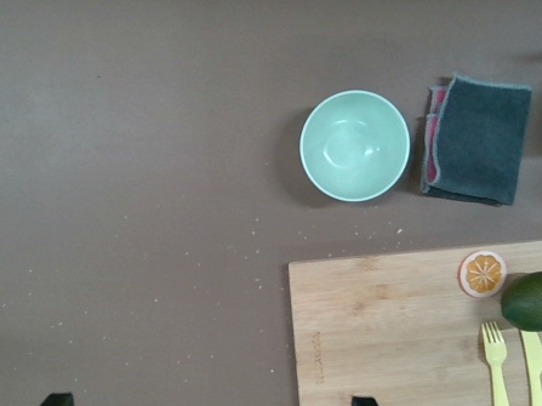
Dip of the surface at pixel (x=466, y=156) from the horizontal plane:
15 deg
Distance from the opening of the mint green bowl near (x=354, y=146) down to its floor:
4.0 centimeters
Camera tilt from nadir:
3 deg
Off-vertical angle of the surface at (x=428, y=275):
89 deg
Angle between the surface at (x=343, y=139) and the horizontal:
11 deg
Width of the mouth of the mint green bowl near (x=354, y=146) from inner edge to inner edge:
11.0 centimeters
